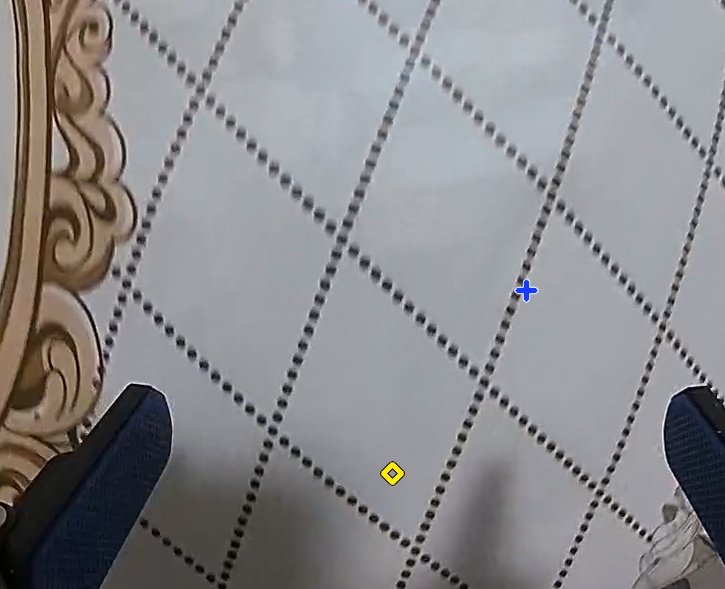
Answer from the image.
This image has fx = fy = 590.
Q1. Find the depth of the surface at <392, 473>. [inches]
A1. 7.4

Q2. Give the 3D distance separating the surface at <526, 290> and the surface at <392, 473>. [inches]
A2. 2.9

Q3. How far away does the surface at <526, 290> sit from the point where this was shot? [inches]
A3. 7.3

